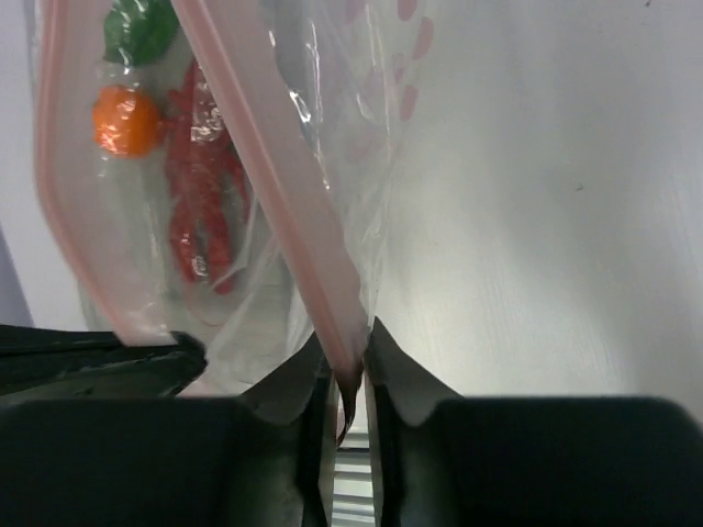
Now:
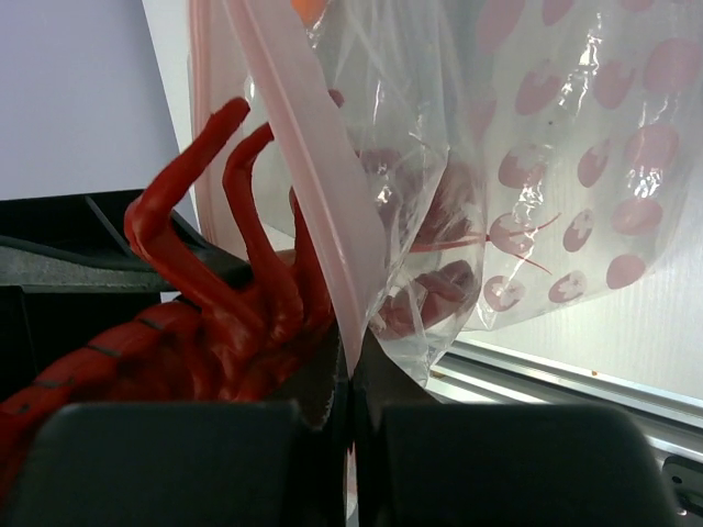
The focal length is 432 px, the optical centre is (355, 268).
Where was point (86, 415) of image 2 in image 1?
on the gripper
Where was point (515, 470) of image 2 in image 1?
on the gripper
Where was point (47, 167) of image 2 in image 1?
out of view
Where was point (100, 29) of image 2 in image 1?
out of view
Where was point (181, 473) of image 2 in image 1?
on the gripper
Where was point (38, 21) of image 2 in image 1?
out of view
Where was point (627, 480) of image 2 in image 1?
on the gripper
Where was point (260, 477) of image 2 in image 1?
on the gripper
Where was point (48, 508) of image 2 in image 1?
on the gripper
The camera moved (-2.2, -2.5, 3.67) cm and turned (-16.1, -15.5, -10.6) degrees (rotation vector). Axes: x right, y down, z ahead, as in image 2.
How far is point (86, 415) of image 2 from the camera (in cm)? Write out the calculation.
In image 1: it moves with the camera, so can't triangulate
Estimated depth ≈ 3.4 cm
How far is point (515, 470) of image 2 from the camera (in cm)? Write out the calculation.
In image 1: it moves with the camera, so can't triangulate
Estimated depth ≈ 3.1 cm
